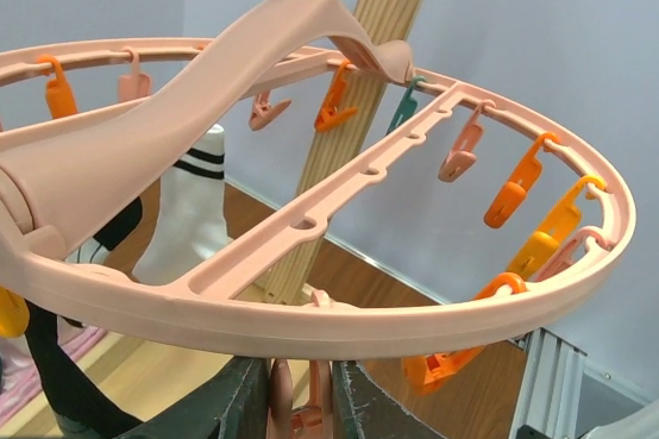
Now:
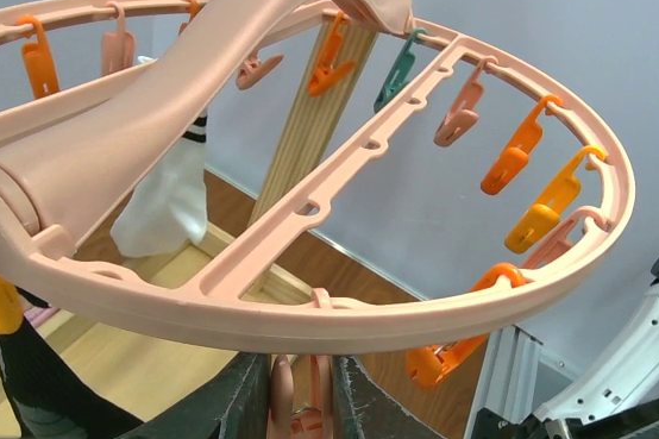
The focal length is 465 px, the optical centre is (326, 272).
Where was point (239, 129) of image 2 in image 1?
[269, 148]
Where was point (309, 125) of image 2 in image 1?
[332, 152]
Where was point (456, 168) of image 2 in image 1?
[487, 179]
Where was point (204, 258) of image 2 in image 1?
hidden
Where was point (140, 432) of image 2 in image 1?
on the gripper
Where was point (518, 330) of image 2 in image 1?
[559, 341]
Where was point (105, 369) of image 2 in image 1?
[145, 394]
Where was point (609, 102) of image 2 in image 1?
[648, 105]
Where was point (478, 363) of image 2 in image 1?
[518, 377]
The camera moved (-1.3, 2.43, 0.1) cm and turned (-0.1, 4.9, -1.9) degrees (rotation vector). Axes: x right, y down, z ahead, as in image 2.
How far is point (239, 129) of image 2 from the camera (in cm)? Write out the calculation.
Match in image 1: (269, 148)
Lens distortion: small
Without the rotation = (269, 148) rotated by (0.1, -4.9, 1.9) degrees = (232, 143)
Parallax in y = 143 - 129 = 14 px
Pixels from centre = 143 - 272 = -129 px
Depth = (focal length * move down - pixels from centre * move ahead) / parallax = (465 * 2.43 - (-129) * 0.1) / 14 = (1129.95 - (-12.9)) / 14 = 1142.85 / 14 = 81.6 cm
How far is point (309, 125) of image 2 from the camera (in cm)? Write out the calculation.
Match in image 1: (332, 152)
Lens distortion: small
Without the rotation = (332, 152) rotated by (0.1, -4.9, 1.9) degrees = (296, 150)
Parallax in y = 150 - 125 = 25 px
Pixels from centre = 150 - 272 = -122 px
Depth = (focal length * move down - pixels from centre * move ahead) / parallax = (465 * 2.43 - (-122) * 0.1) / 25 = (1129.95 - (-12.2)) / 25 = 1142.15 / 25 = 45.7 cm
